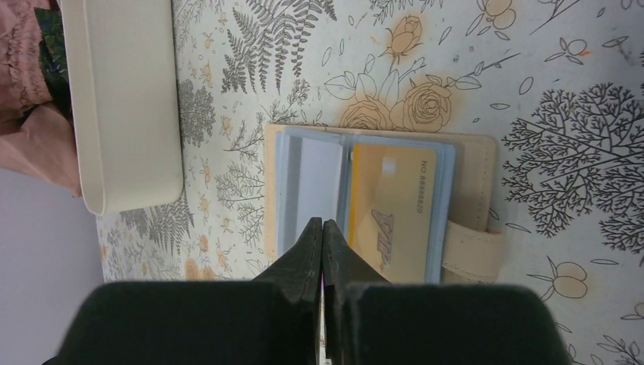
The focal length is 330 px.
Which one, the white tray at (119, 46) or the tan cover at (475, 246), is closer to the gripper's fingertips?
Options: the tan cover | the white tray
the tan cover
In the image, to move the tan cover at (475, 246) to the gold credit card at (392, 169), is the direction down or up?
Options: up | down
up
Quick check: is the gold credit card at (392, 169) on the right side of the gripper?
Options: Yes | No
Yes
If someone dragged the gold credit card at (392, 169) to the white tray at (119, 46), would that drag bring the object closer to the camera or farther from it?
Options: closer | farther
farther
